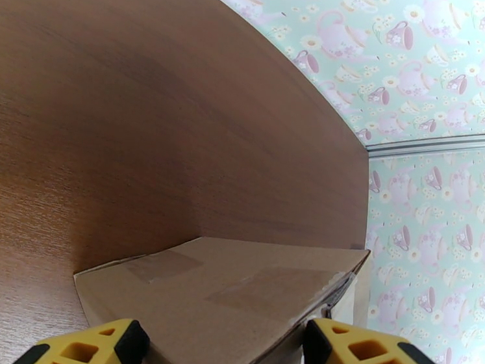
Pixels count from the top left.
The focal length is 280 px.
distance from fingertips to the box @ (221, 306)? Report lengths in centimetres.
2.5
